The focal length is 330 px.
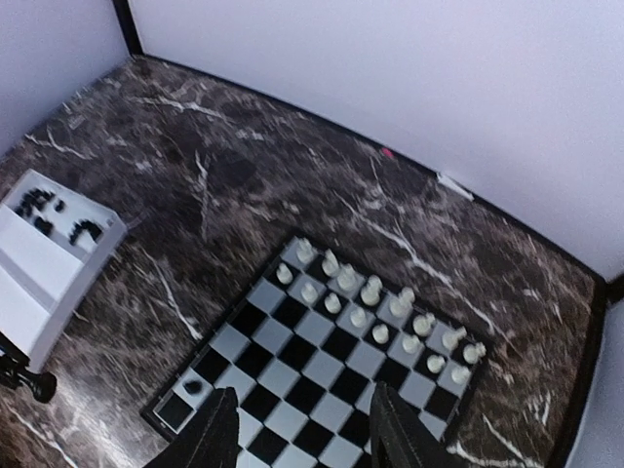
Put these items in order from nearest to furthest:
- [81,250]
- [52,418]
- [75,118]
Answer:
[52,418] → [81,250] → [75,118]

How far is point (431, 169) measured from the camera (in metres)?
0.505

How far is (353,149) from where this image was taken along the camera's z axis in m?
0.501

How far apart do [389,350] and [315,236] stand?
167 millimetres

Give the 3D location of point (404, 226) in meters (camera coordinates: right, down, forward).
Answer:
(0.133, -0.011, 0.426)

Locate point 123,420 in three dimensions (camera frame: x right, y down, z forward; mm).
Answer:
(-198, 205, 293)

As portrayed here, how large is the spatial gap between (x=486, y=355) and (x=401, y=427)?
0.321 m

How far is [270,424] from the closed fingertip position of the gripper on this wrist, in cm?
23.5

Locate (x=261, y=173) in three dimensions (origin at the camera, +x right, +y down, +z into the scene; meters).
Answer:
(-0.059, -0.089, 0.477)

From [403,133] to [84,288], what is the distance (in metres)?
0.511

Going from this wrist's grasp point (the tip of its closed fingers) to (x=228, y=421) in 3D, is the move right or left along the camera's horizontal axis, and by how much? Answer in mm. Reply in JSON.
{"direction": "left", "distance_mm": 21}

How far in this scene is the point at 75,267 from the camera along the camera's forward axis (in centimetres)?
38.9

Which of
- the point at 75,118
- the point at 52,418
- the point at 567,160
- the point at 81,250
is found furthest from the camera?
the point at 75,118

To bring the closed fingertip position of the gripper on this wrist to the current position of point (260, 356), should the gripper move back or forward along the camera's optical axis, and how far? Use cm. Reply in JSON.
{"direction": "forward", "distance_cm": 23.0}

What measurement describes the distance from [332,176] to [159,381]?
0.350 metres

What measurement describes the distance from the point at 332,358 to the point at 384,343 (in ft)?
0.185

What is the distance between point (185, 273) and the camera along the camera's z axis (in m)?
0.391

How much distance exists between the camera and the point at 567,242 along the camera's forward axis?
1.356ft

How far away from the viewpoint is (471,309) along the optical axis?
363 mm

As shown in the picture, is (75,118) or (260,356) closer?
(260,356)

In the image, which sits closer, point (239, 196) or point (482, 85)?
point (482, 85)

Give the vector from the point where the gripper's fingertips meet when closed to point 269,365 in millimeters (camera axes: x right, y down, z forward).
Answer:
(-34, 79, 225)

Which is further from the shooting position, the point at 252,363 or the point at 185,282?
the point at 185,282

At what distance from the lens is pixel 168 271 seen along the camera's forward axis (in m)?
0.392

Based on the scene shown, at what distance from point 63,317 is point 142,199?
205 millimetres

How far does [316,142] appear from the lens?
51.0 centimetres

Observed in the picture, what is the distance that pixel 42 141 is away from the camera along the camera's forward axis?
21.48 inches
